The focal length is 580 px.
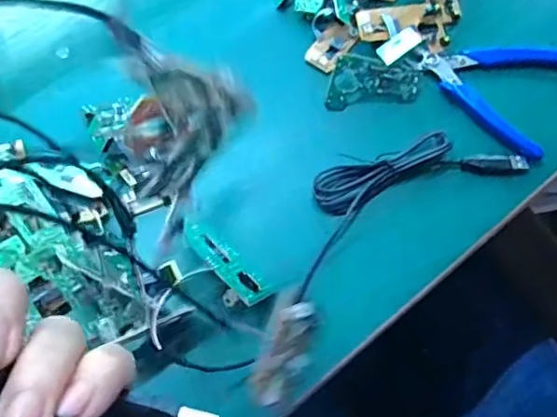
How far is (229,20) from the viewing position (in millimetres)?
477

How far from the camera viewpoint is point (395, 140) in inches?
16.84

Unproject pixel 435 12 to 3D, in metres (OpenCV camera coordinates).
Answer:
(0.121, -0.152, 0.450)

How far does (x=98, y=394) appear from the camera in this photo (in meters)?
0.164

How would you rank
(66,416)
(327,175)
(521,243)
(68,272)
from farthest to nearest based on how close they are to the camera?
1. (521,243)
2. (327,175)
3. (68,272)
4. (66,416)

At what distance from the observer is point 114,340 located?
33.3 centimetres

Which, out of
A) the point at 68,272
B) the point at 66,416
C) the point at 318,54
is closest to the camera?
the point at 66,416

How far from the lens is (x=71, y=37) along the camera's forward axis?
1.548 feet

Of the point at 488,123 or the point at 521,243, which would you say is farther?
the point at 521,243

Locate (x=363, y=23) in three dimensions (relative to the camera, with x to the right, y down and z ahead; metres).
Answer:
(0.065, -0.141, 0.442)

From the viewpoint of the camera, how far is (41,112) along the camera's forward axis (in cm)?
44.1

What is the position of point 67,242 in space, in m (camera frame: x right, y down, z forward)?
(-0.138, 0.022, 0.375)

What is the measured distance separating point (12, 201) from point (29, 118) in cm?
9.9

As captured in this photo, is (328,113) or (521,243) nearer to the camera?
(328,113)

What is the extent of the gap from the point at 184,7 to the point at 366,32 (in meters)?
0.154

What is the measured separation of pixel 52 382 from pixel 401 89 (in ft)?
1.155

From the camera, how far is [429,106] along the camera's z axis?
44.1 cm

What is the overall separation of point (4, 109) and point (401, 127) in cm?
30.5

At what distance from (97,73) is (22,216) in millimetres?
143

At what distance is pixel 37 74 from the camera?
1.505 feet

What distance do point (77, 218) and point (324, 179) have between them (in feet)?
0.561

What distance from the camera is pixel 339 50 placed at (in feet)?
1.501

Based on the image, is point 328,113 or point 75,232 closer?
point 75,232
